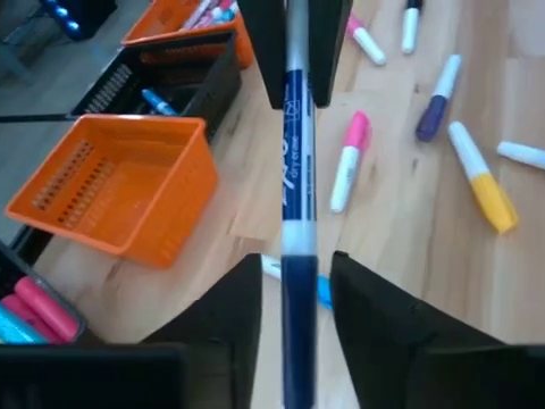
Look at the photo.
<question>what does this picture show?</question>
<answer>a gripper is holding a dark blue dry erase marker above a wooden table with scattered colorful markers and some orange and black baskets.</answer>
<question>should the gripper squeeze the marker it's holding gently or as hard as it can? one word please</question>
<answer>gently</answer>
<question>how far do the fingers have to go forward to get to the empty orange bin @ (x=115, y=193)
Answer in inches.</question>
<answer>9.1 inches</answer>
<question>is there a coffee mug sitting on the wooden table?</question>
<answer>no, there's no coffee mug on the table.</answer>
